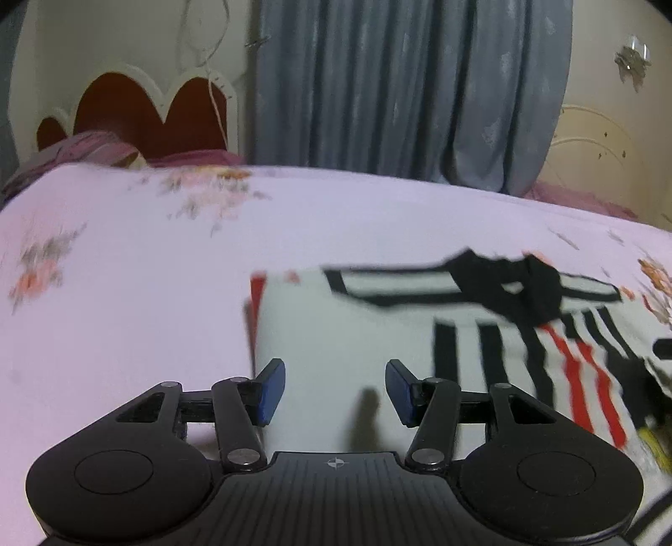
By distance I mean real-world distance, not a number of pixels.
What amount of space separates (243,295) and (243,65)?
4.793 feet

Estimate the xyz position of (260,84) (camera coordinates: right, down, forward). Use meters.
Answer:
(-0.359, -0.961, 1.174)

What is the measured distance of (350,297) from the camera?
0.250 meters

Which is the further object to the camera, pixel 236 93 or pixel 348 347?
pixel 236 93

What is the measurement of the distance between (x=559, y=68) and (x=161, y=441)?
1995mm

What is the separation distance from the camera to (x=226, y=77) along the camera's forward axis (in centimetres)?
117.0

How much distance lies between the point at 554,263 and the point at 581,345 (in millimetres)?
137

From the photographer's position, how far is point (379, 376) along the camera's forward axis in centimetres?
19.8

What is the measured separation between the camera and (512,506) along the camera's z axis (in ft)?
0.140

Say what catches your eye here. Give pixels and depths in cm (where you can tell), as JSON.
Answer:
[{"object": "black collar", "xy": [504, 276], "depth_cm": 29.6}, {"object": "pink floral bedsheet", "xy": [125, 294], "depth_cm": 22.4}, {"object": "small pale knit garment", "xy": [336, 331]}, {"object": "purple pillow", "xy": [84, 155], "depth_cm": 85.7}]

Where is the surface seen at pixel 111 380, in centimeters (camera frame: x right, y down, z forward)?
(-15.0, 5.6, 16.2)

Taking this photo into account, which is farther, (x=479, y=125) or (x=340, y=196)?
(x=479, y=125)

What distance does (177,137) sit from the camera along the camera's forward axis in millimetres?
1283

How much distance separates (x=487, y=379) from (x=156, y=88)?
176.3 centimetres

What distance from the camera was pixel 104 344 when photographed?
0.594 feet

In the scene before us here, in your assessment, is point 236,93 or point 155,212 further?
point 236,93

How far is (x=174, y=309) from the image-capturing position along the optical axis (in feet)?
0.716

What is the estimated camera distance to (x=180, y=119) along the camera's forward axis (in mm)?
1237
